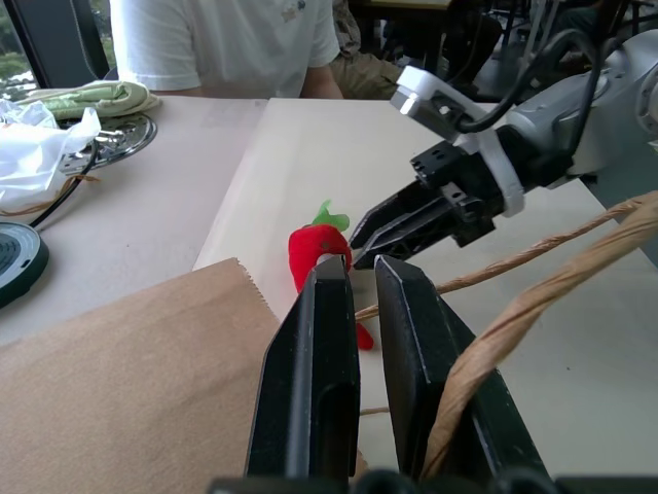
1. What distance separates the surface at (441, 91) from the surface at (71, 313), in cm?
29.2 cm.
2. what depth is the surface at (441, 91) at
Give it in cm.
23.4 cm.
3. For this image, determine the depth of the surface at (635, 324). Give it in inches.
11.1 in.
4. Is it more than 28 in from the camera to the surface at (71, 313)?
No.
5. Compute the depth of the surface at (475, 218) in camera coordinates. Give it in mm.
253 mm.
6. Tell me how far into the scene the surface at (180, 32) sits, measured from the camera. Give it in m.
0.675 m.
